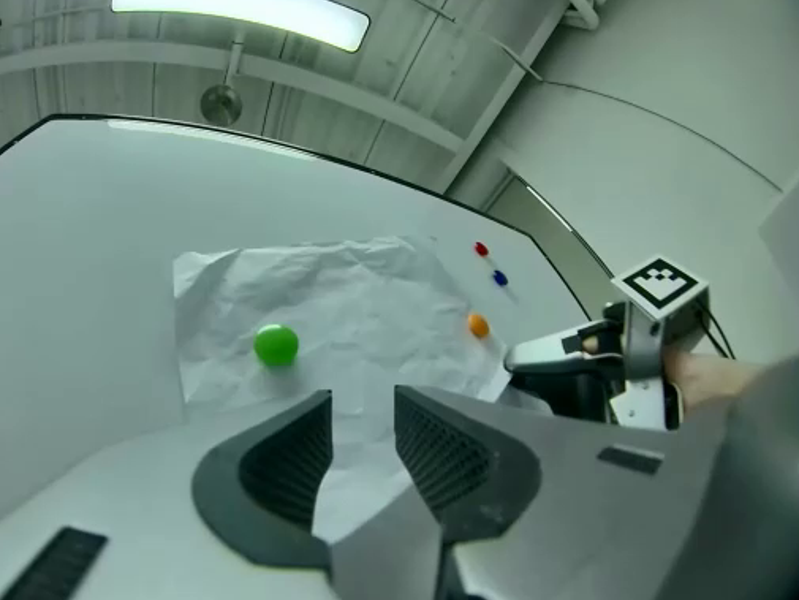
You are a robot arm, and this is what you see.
Does a 0.01 m opening suffice to grasp the green magnet across its width?
Answer: no
Which is the far one, the green magnet or the paper?
Answer: the paper
